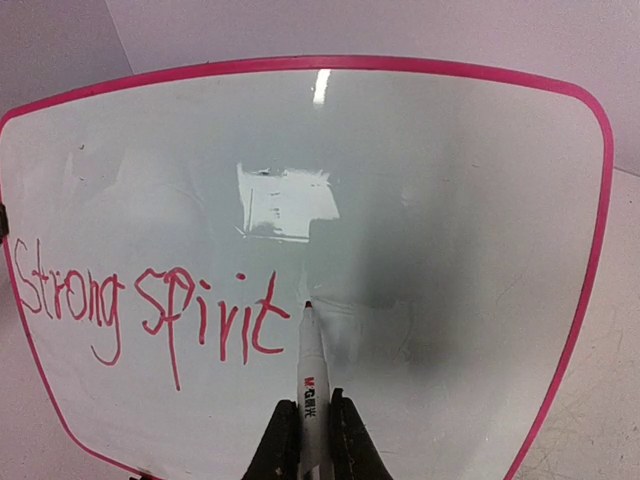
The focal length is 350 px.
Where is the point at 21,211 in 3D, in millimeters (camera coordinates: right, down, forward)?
(-195, -19, 172)

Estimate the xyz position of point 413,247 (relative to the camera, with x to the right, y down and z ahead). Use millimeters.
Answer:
(42, 3, 141)

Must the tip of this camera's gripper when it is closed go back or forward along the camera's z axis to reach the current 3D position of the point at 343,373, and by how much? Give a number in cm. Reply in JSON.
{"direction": "forward", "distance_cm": 6.7}

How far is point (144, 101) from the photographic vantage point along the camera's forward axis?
0.468ft

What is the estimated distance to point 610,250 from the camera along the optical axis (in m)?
0.32

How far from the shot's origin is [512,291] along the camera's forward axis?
0.14m

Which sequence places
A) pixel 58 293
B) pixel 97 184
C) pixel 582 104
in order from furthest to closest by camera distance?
pixel 58 293, pixel 97 184, pixel 582 104

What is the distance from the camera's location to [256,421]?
0.18 meters

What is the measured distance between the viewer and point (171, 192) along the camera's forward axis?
0.15 m

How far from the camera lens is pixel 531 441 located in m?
0.16

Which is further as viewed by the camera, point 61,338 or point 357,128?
point 61,338

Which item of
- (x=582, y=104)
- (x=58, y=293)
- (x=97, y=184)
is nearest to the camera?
(x=582, y=104)

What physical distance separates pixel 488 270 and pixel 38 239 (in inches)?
10.17

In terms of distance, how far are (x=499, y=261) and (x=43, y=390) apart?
46.6 centimetres

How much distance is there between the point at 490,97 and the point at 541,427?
27.5cm

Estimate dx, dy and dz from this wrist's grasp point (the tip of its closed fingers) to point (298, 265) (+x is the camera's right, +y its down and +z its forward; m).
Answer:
(-0.009, -0.040, 0.057)

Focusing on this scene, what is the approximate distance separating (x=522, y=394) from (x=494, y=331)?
0.163 ft

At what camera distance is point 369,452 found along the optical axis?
2.53 inches

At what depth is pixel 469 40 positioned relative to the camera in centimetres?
40.9

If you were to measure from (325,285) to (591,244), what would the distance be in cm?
13.0

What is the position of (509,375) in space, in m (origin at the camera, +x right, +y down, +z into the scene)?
(0.102, 0.071, 0.149)

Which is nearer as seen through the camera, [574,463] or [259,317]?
[259,317]

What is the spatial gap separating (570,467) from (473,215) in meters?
0.26

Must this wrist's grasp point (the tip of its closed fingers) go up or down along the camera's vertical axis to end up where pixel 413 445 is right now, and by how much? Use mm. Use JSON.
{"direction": "down", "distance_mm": 67}

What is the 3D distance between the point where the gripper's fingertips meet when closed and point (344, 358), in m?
0.07

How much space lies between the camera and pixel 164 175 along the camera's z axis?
5.92 inches

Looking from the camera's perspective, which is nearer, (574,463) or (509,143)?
(509,143)
